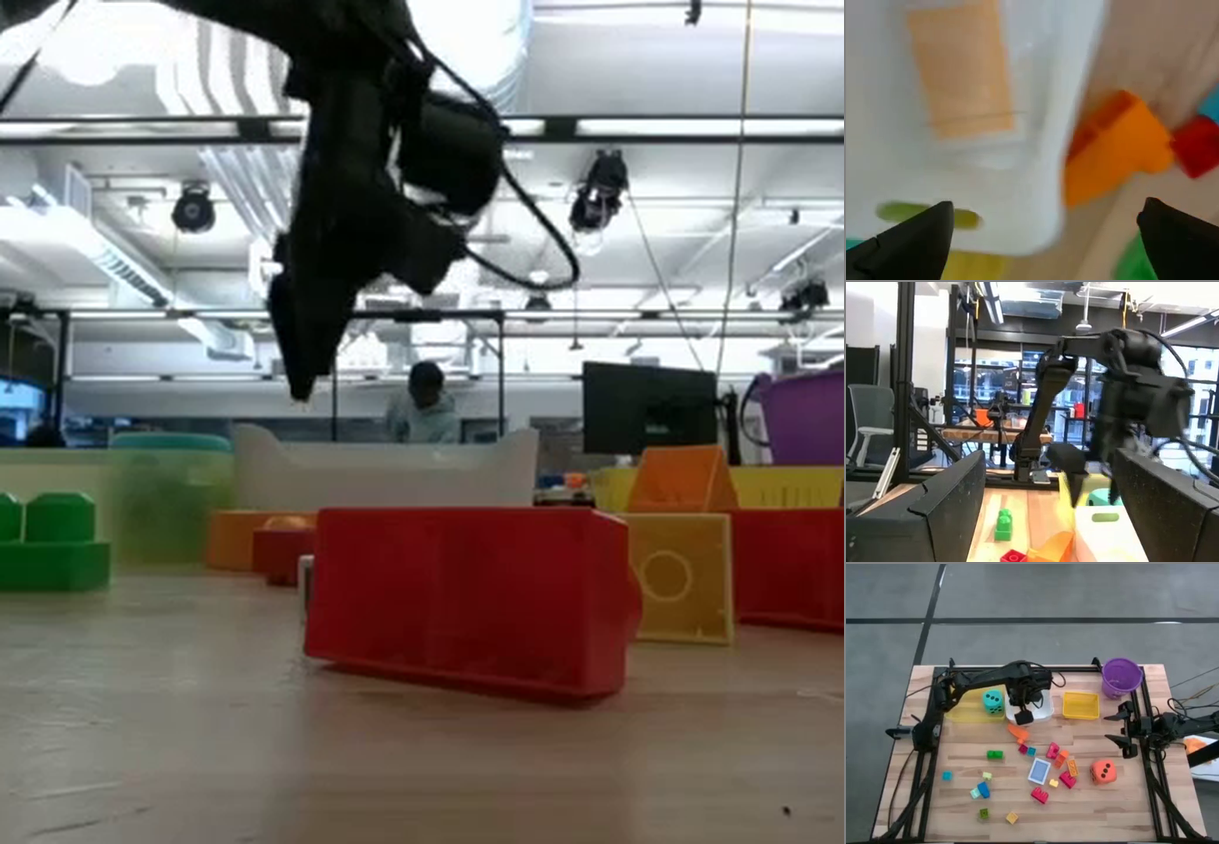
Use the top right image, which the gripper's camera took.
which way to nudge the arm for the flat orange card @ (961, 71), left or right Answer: left
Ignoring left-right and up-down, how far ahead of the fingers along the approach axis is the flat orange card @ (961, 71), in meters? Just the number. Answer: 0.08
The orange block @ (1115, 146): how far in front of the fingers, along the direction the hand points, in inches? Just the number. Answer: 3
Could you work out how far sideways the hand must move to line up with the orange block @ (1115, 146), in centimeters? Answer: right: 5
